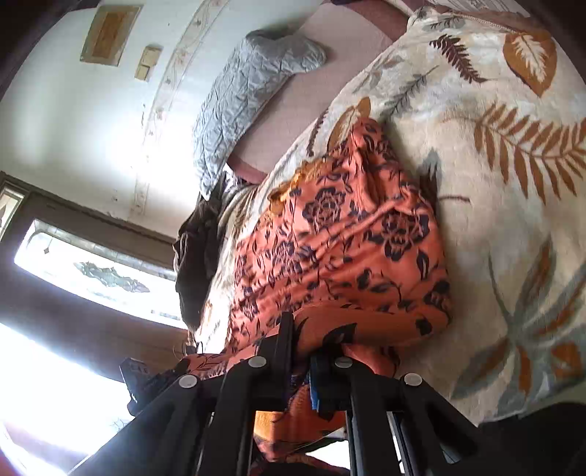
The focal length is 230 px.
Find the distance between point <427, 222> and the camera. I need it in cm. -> 19
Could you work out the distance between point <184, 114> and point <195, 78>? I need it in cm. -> 19
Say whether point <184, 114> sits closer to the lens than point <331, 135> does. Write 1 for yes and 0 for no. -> 0
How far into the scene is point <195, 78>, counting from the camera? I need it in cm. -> 64
